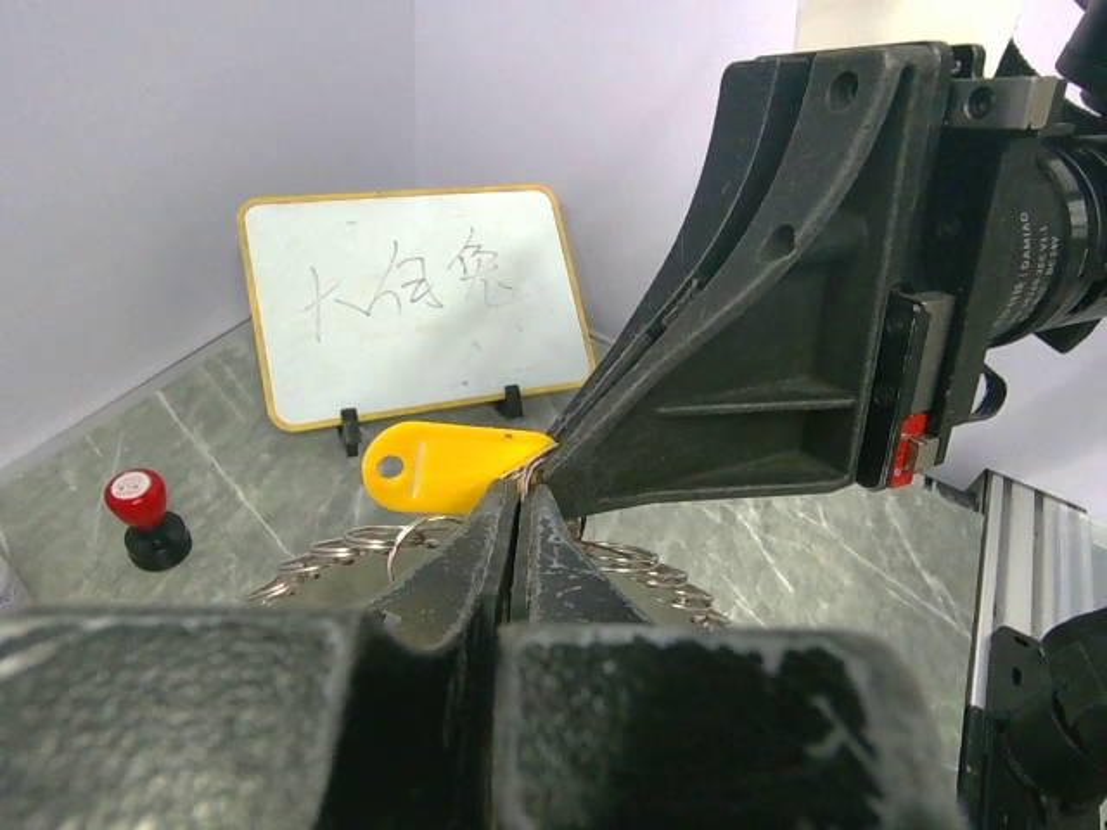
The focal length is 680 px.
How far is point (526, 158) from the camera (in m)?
0.733
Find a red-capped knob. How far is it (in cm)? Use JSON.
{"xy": [135, 497], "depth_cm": 44.2}
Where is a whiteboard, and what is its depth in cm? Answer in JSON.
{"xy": [402, 301], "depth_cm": 61.7}
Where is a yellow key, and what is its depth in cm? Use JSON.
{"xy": [421, 467], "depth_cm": 15.1}
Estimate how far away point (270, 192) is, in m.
0.662
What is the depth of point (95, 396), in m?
0.595
